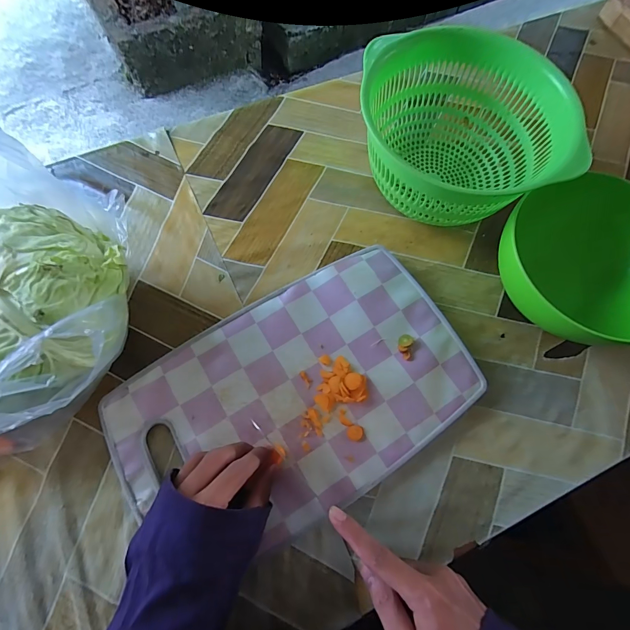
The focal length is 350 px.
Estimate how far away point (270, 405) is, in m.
0.355
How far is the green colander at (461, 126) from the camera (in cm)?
40.8
